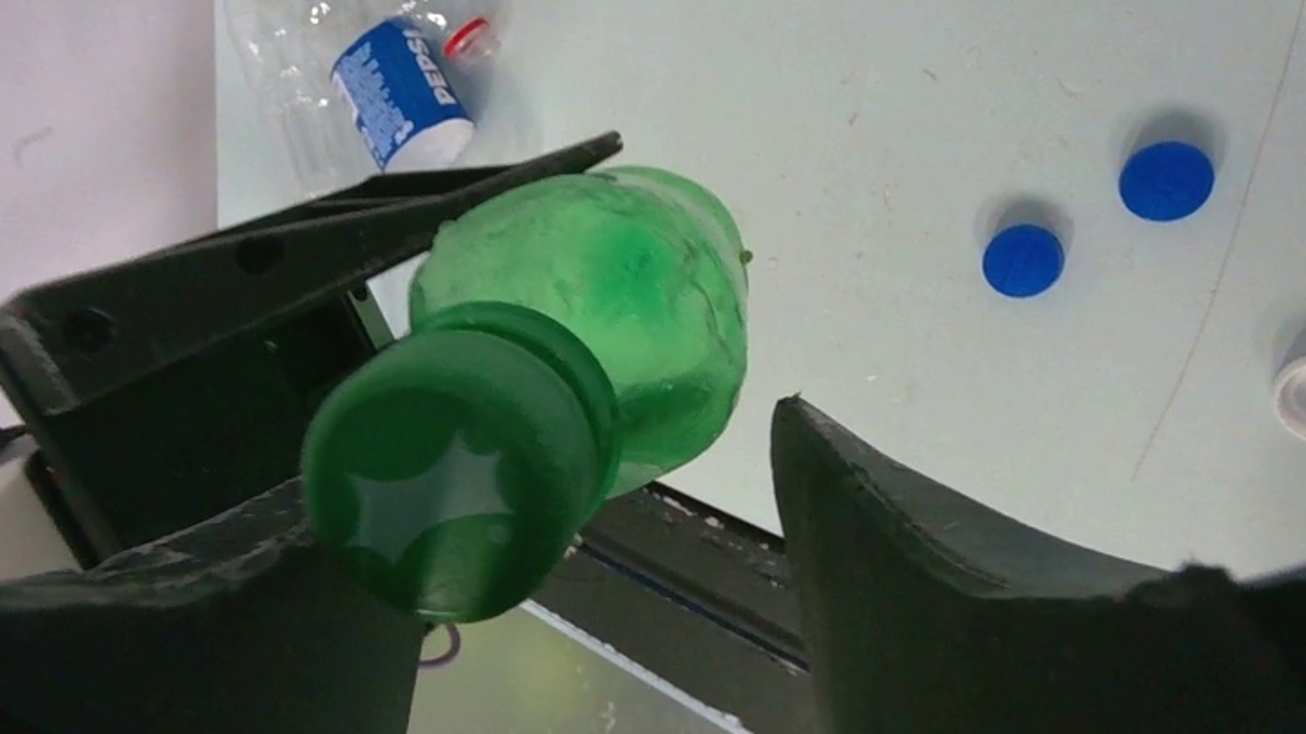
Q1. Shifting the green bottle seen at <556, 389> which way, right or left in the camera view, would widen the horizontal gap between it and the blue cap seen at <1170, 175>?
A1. left

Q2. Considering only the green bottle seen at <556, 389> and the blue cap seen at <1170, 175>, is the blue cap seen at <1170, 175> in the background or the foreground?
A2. the background

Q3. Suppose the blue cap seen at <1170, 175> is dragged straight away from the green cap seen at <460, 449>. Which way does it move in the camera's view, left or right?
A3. right

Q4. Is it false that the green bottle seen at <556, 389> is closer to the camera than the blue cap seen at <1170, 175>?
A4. no

